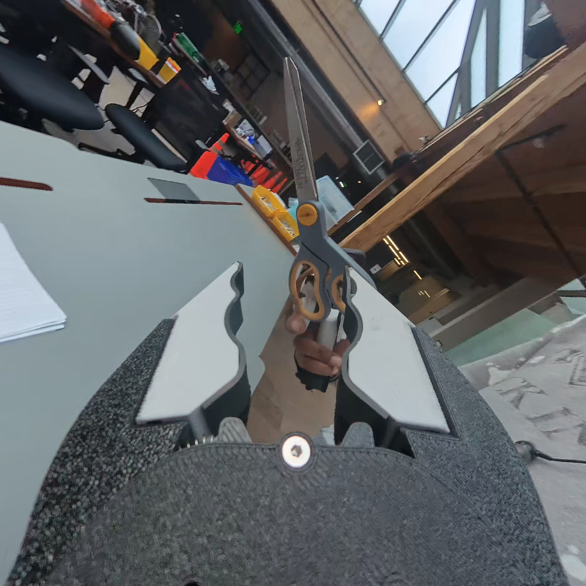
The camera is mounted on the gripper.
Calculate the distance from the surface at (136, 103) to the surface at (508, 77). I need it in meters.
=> Around 5.56 meters
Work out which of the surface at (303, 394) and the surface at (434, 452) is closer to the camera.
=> The surface at (434, 452)
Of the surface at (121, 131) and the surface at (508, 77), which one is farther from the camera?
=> The surface at (508, 77)
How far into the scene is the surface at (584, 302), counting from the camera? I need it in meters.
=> Around 1.78 meters
